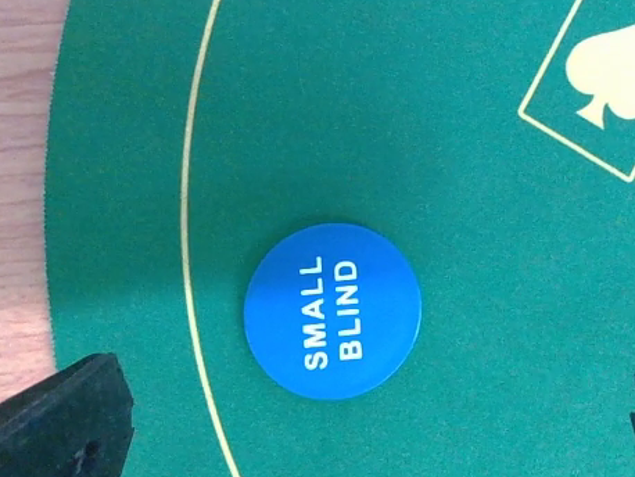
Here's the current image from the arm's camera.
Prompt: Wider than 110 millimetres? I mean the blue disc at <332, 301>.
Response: no

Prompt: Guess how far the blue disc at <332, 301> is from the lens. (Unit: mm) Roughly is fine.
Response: Somewhere near 149 millimetres.

